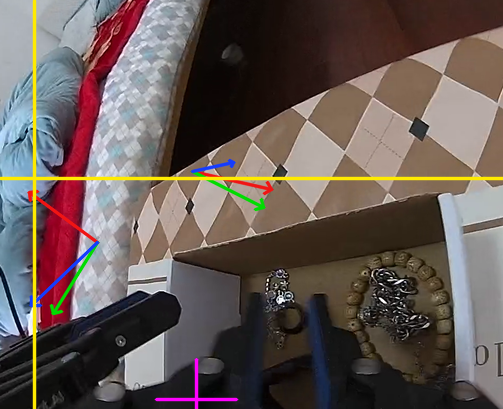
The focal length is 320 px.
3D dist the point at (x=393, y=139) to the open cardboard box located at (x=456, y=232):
12.2 cm
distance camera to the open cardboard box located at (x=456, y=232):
10.5 cm
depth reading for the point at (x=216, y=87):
129.5 cm
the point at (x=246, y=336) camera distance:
9.3 cm
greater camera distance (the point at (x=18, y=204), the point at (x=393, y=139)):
the point at (x=18, y=204)
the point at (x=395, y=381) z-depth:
6.4 cm
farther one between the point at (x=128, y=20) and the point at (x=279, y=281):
the point at (x=128, y=20)
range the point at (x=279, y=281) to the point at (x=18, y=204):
74.3 cm
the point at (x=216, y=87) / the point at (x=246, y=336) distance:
132.2 cm
